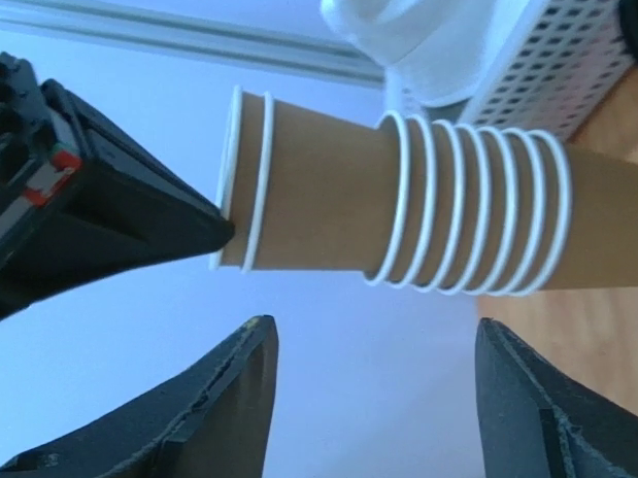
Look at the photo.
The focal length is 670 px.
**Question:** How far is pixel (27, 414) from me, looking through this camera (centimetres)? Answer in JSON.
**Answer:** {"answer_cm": 53.0}

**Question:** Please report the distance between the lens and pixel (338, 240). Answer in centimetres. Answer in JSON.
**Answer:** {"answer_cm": 30.2}

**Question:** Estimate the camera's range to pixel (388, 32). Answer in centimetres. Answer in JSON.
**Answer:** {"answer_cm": 41.2}

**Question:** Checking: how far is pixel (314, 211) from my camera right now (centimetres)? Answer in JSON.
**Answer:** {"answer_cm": 29.2}

